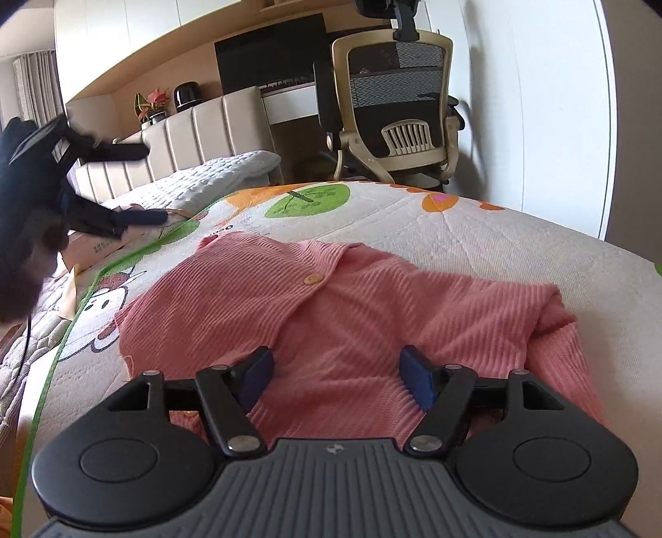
1. Between the surface at x=512, y=361 and the surface at x=248, y=509, what's the distance?
12.0 cm
2. How far off is the surface at x=501, y=262 from the surface at x=318, y=157?
159.0 cm
3. How much farther than the surface at x=512, y=361 is the surface at x=509, y=91 from the camera?
56.2 cm
4. How far does the surface at x=166, y=172 sit from the surface at x=509, y=91?
166.7 cm
5. When you look at this picture and think about how far things are from the camera, which would you say is nearer, the surface at x=248, y=509 or the surface at x=166, y=172?
the surface at x=248, y=509
